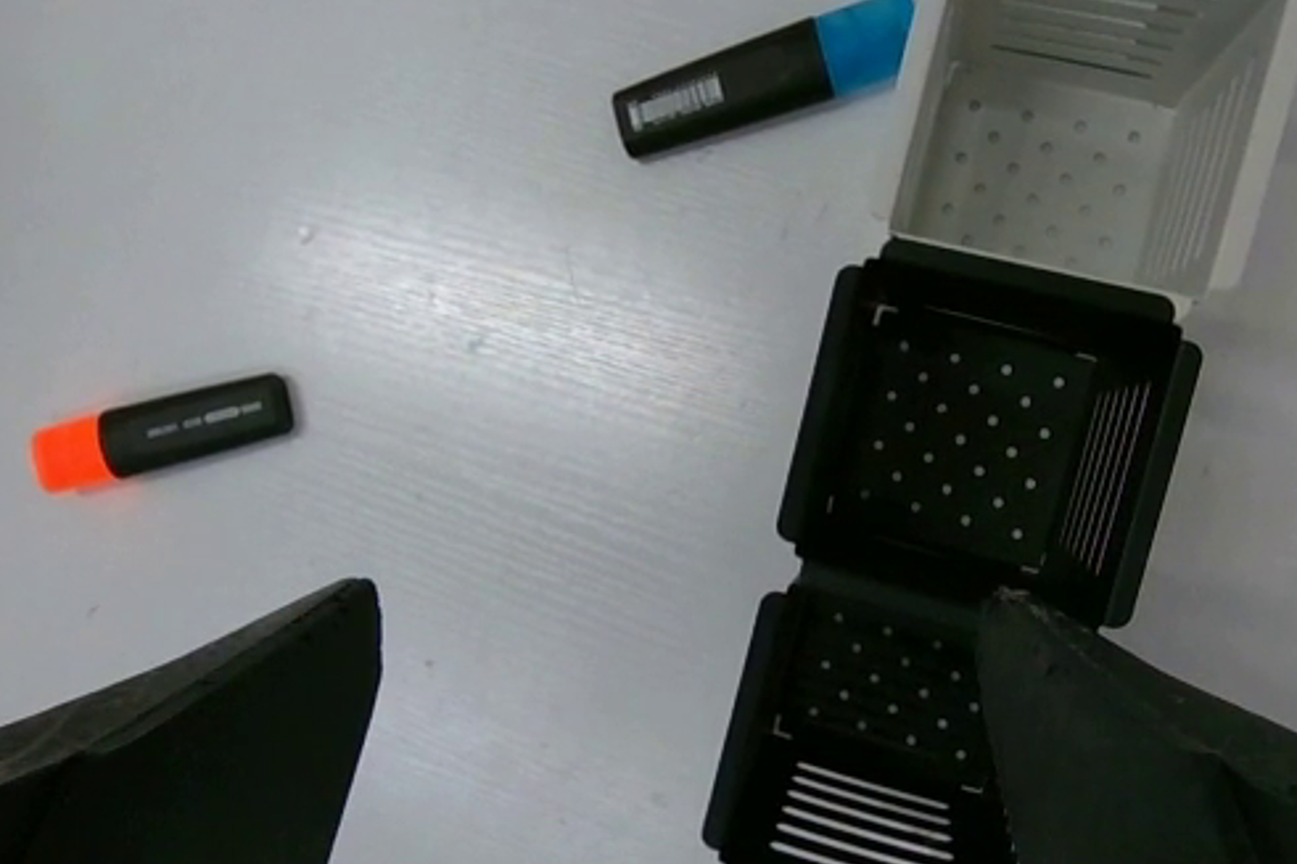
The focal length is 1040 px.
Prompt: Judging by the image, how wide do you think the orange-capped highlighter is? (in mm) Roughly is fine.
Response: 25 mm

